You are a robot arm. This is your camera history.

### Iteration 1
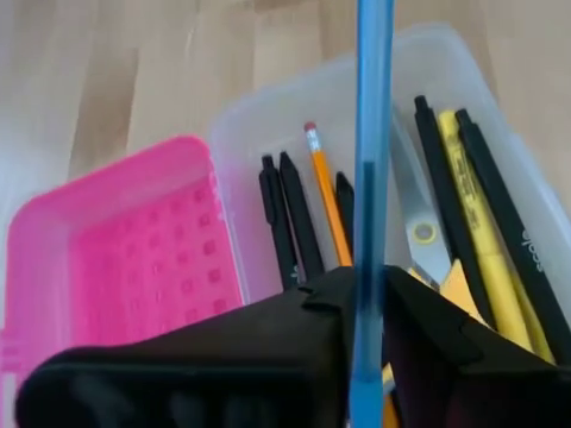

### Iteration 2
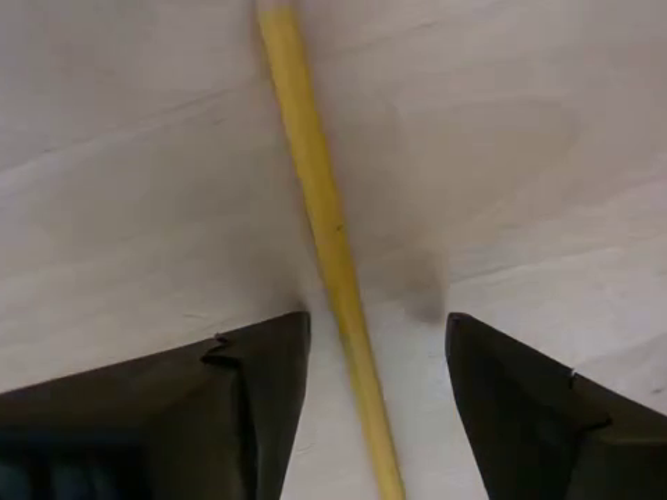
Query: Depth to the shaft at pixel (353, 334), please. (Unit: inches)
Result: 4.0 inches
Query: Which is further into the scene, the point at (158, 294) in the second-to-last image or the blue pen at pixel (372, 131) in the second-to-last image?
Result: the point at (158, 294) in the second-to-last image
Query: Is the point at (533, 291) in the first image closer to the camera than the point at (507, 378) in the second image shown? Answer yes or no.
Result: no
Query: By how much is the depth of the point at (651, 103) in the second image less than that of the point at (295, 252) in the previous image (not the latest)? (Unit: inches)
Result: 3.9 inches
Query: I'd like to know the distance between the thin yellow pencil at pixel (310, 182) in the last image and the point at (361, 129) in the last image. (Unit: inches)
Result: 0.6 inches
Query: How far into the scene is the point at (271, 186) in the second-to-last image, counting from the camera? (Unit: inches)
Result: 8.1 inches
